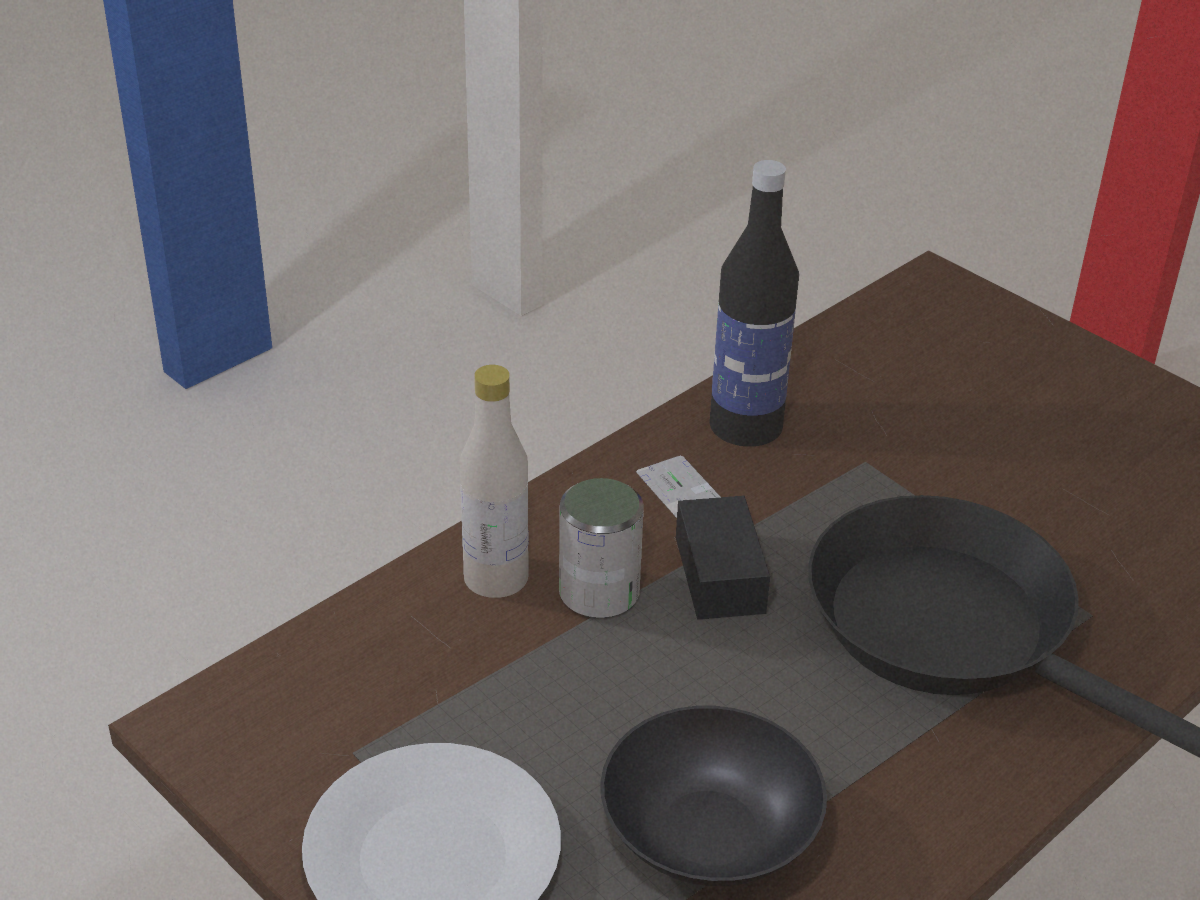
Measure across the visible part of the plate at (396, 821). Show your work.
Real size ≈ 19.5 cm
Endpoints: (308, 821), (557, 821)
Apparent size = 557 - 308 = 249 px
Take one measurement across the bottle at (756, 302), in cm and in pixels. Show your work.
Real size ≈ 7.4 cm
Endpoints: (719, 299), (795, 307)
Apparent size = sqrt((795 - 719)^2 + (307 - 299)^2) = 76 px
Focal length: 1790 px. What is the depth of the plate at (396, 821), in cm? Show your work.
Depth = focal length * real size / apparent size = 1790 * 19.5 / 249 = 140.2 cm
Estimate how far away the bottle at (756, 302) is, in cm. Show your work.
Depth = focal length * real size / apparent size = 1790 * 7.4 / 76 = 174.3 cm
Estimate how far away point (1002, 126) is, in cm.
369.3
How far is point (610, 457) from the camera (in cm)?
180.0
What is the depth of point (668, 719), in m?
1.46
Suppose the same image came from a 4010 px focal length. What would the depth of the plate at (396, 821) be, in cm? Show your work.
Depth = focal length * real size / apparent size = 4010 * 19.5 / 249 = 314.0 cm
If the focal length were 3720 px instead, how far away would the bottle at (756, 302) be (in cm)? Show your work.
Depth = focal length * real size / apparent size = 3720 * 7.4 / 76 = 362.2 cm
